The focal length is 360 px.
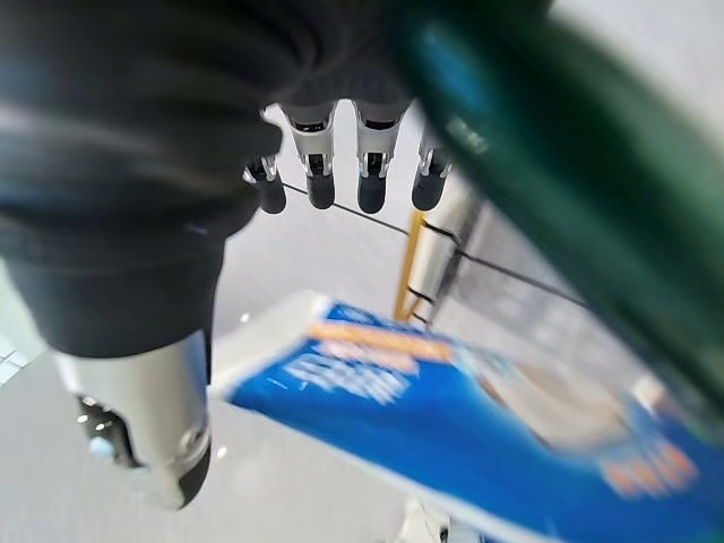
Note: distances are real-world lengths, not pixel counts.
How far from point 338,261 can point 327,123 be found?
53.5 centimetres

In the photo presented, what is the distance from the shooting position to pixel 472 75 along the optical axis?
0.301ft

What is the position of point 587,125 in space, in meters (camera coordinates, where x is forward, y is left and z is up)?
(0.127, -0.087, 0.058)

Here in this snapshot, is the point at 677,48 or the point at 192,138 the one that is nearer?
the point at 192,138

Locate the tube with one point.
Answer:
(600, 192)

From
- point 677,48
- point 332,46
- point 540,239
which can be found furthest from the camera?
point 677,48

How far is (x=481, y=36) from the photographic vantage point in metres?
0.085

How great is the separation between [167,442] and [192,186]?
0.083 m

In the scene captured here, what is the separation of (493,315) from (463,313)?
0.174ft

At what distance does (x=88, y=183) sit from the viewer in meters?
0.043

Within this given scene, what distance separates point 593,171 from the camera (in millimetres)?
133

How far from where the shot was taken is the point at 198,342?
70mm

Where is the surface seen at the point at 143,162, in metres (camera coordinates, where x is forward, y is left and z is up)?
(0.046, 0.026, 0.016)

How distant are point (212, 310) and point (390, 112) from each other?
100 millimetres

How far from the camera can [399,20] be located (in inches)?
2.66

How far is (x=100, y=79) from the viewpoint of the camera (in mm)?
39

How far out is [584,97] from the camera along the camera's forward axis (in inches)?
4.70

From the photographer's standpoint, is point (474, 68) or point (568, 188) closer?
point (474, 68)
